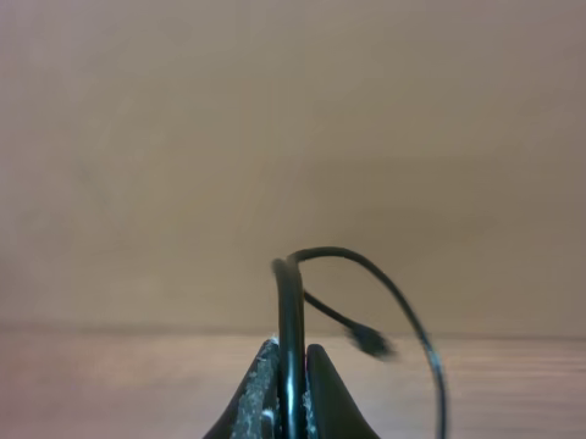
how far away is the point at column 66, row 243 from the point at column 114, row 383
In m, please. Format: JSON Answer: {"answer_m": 0.217}
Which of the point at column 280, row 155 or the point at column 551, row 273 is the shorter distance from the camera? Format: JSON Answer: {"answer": "point at column 280, row 155"}
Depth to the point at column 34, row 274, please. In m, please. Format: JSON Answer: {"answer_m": 0.514}
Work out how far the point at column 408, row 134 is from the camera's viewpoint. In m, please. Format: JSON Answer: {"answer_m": 0.331}
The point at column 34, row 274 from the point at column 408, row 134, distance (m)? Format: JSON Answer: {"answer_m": 0.488}
